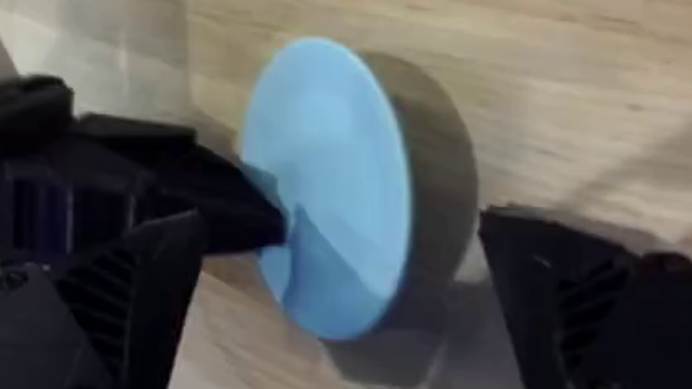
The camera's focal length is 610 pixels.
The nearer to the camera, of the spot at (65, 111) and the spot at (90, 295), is the spot at (90, 295).
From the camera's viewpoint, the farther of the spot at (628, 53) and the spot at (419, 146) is the spot at (419, 146).
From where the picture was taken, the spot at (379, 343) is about 0.247 m away.
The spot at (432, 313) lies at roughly 0.235 m from the camera.
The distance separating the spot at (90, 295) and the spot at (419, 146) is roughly 0.138 m.
